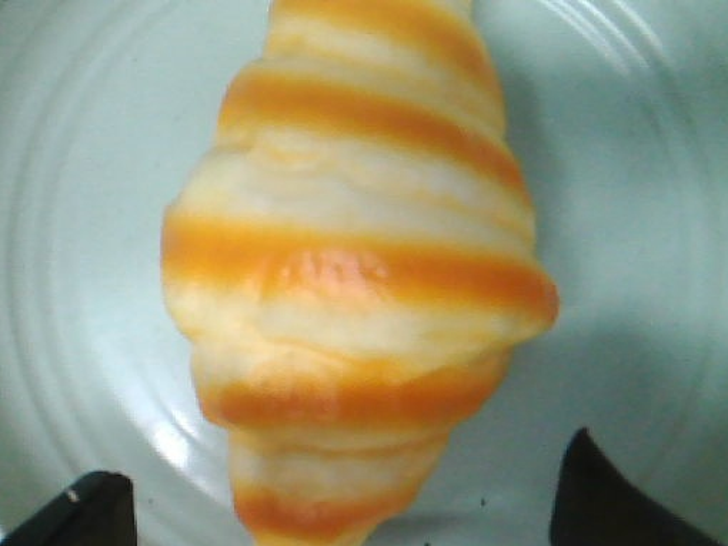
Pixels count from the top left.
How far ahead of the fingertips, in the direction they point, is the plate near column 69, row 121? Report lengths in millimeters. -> approximately 81 mm
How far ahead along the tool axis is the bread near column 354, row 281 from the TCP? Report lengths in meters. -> approximately 0.024 m
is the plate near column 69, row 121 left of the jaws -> yes
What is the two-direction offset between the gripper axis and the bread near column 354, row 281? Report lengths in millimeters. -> 2 mm right / 34 mm up
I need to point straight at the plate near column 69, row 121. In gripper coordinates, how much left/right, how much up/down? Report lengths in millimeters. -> 67 mm left / 57 mm up
